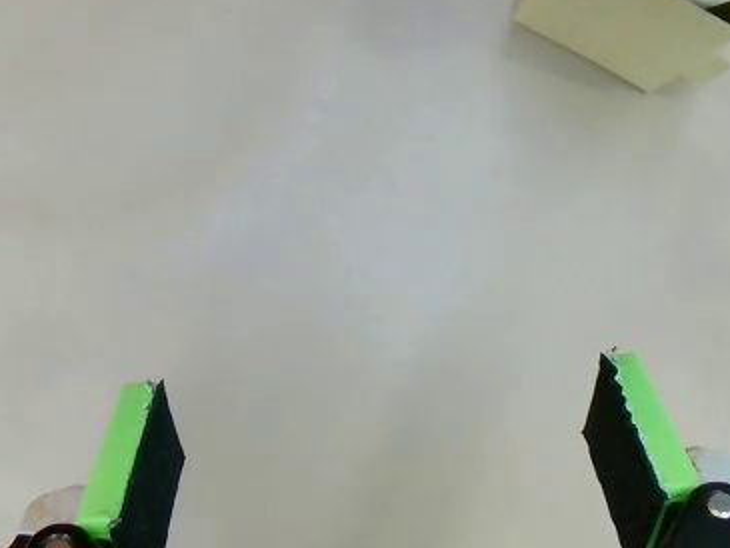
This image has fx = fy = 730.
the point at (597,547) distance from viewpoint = 34.2 centimeters
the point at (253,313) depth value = 33.0 centimeters
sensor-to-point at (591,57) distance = 34.6 centimeters
